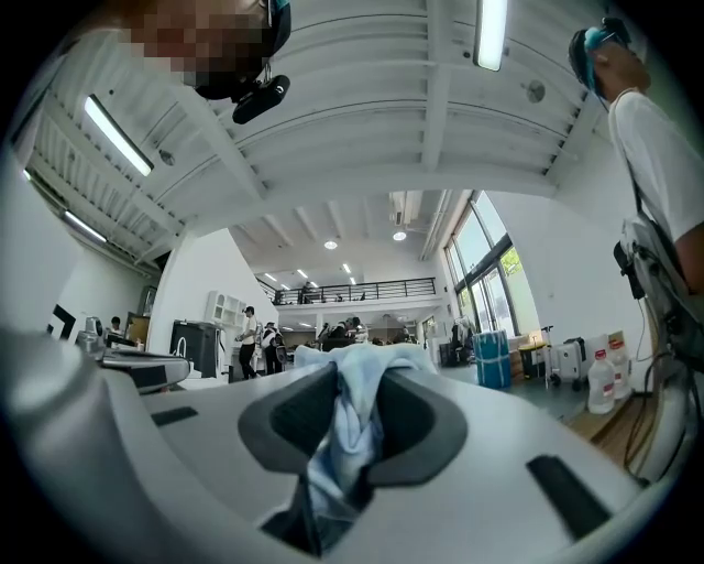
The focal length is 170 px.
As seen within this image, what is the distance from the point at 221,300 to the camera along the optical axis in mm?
3173

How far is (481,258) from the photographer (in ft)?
13.411

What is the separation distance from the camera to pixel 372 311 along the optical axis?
705.9 cm

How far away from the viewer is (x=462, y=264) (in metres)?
5.149

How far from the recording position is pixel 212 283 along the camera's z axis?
3.133 meters

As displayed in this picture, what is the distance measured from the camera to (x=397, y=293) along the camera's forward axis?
7064mm

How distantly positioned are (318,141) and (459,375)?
5.207m

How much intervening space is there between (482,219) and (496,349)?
134.59 inches

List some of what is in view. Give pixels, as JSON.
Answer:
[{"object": "cloth", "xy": [350, 424]}]

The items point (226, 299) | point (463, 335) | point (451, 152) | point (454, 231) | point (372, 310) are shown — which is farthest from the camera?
point (372, 310)

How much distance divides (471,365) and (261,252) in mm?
10034

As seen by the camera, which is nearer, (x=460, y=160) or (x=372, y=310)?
(x=460, y=160)

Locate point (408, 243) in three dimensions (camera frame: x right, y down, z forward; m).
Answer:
(2.467, -1.706, 7.359)

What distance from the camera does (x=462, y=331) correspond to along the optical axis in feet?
15.424

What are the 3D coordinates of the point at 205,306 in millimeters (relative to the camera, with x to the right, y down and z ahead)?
(-3293, 568, 2877)

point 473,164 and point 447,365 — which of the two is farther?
point 447,365

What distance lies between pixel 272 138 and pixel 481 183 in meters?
2.283

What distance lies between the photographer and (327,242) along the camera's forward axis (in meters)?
6.975
